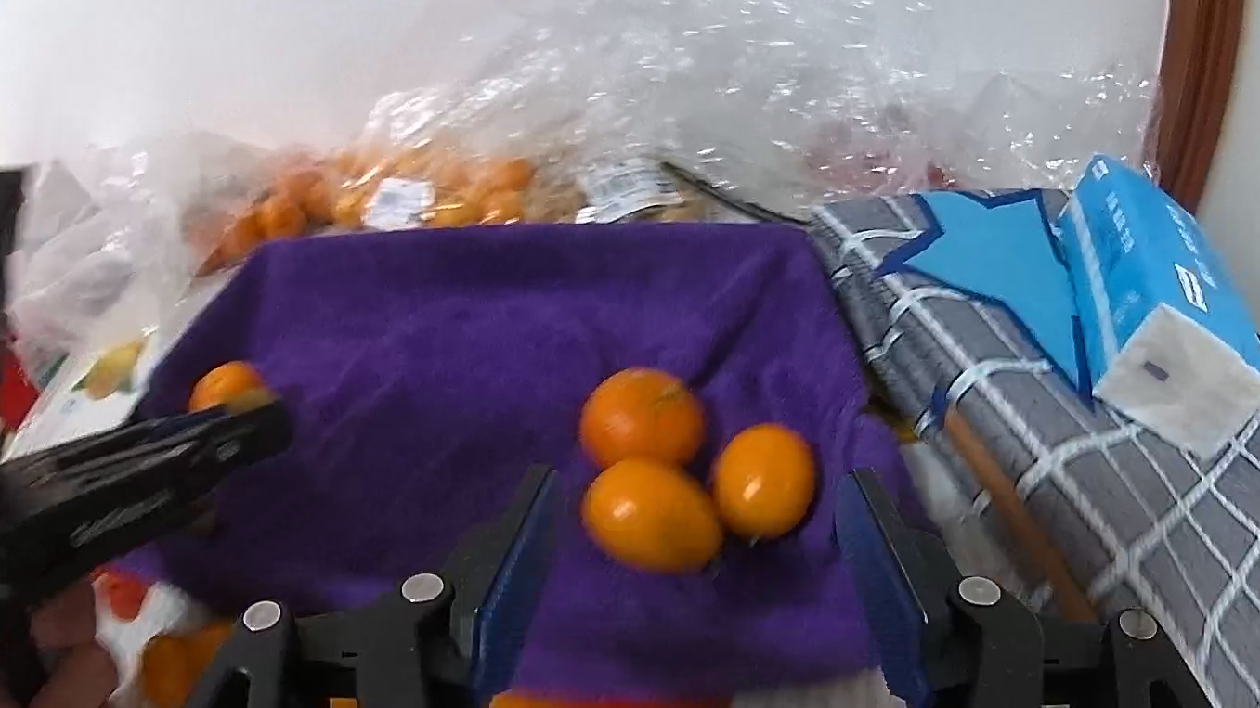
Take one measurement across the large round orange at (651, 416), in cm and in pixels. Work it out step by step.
True size ≈ 4.2 cm
Edge pixels: (580, 418), (702, 415)
Size in the image = √((702 - 580)² + (418 - 415)²) = 122 px
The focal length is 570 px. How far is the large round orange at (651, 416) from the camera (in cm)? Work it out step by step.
Depth = focal length · true size / size in the image = 570 · 4.2 / 122 = 19.6 cm
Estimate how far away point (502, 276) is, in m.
0.285
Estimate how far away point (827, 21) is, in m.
0.352
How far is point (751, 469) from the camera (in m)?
0.172
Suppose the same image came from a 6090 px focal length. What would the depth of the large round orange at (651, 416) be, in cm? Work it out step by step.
Depth = focal length · true size / size in the image = 6090 · 4.2 / 122 = 209.7 cm
